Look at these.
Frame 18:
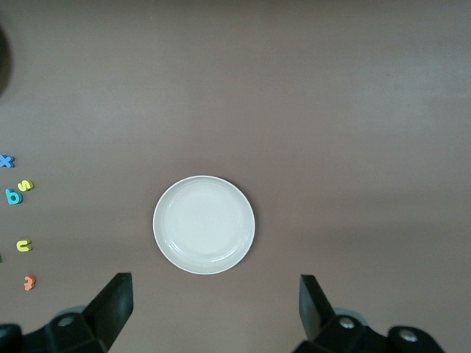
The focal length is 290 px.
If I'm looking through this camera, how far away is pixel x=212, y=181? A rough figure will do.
551 mm.
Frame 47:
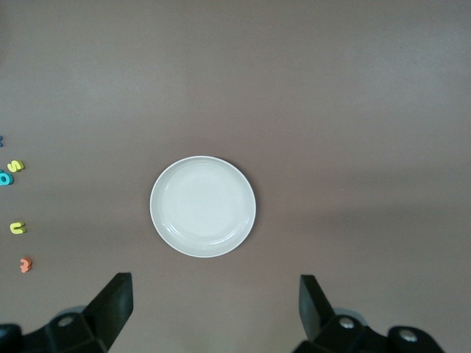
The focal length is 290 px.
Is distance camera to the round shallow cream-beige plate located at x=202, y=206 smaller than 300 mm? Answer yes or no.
No.
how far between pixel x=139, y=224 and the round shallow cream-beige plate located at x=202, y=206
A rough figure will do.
136 mm.
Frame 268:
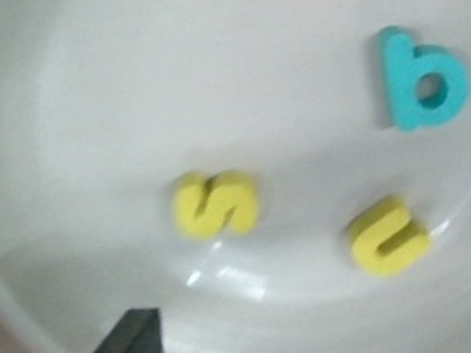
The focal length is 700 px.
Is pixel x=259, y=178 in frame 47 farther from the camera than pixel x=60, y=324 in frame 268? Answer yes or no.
Yes.
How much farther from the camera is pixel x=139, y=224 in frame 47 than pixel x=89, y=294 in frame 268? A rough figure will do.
333 mm.
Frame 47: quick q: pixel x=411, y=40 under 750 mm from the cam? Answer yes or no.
Yes.
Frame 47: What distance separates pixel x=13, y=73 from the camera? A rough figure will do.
518 mm.
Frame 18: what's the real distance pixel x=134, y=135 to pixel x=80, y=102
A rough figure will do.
123 mm.
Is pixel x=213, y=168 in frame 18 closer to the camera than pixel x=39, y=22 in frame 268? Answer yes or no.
No.
